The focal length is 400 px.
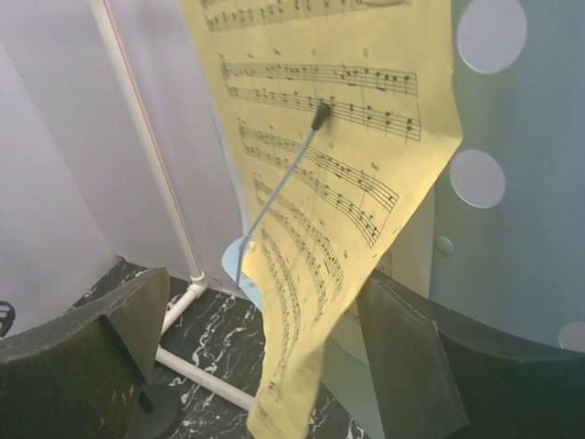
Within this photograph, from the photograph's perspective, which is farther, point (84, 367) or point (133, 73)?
point (133, 73)

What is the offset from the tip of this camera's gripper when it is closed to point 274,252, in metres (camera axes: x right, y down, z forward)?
(0.001, 0.000, 0.091)

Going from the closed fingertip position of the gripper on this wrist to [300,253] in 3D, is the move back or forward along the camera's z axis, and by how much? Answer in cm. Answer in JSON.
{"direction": "forward", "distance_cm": 6.2}

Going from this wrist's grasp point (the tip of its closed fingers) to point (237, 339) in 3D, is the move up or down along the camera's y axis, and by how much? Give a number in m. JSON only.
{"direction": "down", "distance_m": 0.230}

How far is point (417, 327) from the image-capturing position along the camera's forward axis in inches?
3.63

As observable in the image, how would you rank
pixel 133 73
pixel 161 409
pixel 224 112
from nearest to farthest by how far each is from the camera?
pixel 224 112 < pixel 133 73 < pixel 161 409

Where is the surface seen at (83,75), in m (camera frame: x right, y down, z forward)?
(-0.381, -0.262, 0.697)

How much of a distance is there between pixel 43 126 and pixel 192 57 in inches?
19.44

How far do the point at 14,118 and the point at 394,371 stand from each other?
3.133ft

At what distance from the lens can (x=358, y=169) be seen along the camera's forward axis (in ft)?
0.555

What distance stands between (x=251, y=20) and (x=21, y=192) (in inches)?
34.04

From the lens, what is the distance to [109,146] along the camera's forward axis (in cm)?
78.9

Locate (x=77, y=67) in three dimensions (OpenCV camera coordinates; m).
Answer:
(-0.391, -0.276, 0.693)

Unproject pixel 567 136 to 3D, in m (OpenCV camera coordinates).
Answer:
(0.068, -0.020, 0.102)

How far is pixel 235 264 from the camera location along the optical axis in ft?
1.131

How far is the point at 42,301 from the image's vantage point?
0.926 m

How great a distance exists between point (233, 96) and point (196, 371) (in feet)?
2.039

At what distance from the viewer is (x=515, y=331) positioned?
0.140 meters

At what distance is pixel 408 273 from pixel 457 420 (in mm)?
98

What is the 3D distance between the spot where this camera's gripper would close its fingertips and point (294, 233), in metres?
0.072

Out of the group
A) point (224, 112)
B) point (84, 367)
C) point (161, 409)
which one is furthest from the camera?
point (161, 409)

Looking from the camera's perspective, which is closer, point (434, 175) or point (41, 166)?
point (434, 175)

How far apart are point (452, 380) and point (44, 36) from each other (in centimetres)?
85.4

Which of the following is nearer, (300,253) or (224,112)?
(300,253)

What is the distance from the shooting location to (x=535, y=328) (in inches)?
5.25

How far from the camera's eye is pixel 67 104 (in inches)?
30.53

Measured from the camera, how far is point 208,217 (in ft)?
2.628
